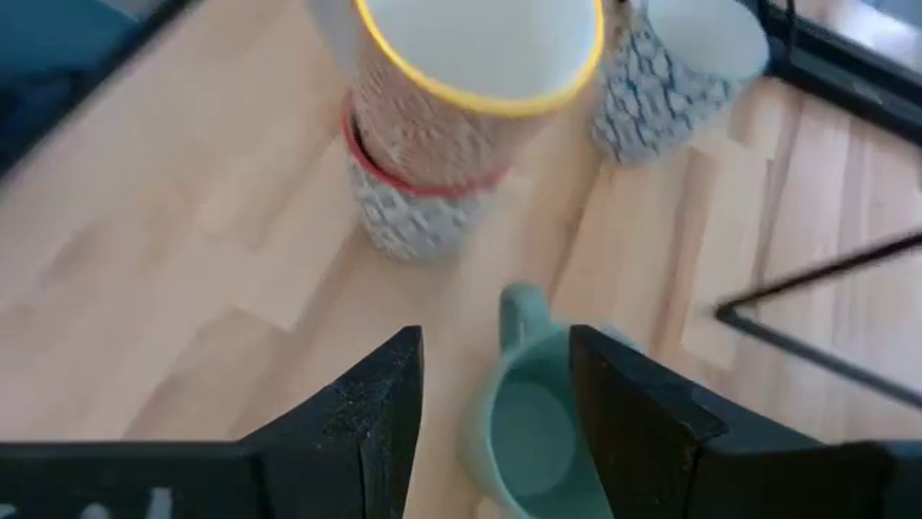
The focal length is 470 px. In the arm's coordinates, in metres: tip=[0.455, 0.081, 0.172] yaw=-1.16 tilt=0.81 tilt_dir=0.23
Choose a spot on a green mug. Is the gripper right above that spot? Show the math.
Green mug: pixel (523, 449)
Where the gripper would land: (415, 421)
Gap right in the picture: about 0.065 m
Gap up in the picture: about -0.014 m
Picture right, in the arm's axes = (cos(yaw), sin(yaw)) = (cos(-1.16), sin(-1.16)) = (0.399, -0.917)
Picture up, in the arm's axes = (-sin(yaw), cos(yaw)) = (0.917, 0.399)
Move = gap right * picture right + gap up * picture up = 0.065 * (0.399, -0.917) + (-0.014) * (0.917, 0.399) = (0.013, -0.065) m
Goal = tip + move = (0.455, 0.081) + (0.013, -0.065) = (0.468, 0.016) m
Length of the move = sqrt(0.013^2 + (-0.065)^2) = 0.066 m
Lined up (within 0.02 m)? 0.066 >= 0.02, so no
